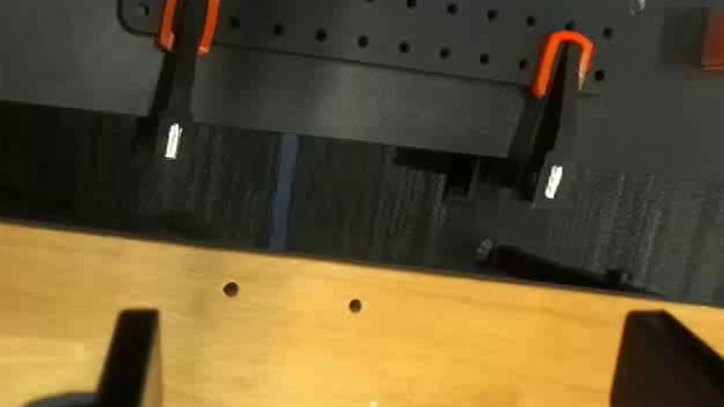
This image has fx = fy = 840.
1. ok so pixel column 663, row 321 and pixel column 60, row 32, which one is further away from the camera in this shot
The more distant is pixel column 60, row 32.
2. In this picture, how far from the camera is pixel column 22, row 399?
Somewhere near 19.2 in.
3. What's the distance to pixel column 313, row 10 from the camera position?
About 20.0 in.
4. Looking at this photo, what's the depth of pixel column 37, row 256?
Roughly 19.1 in.
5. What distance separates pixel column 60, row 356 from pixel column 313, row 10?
I get 10.1 in.
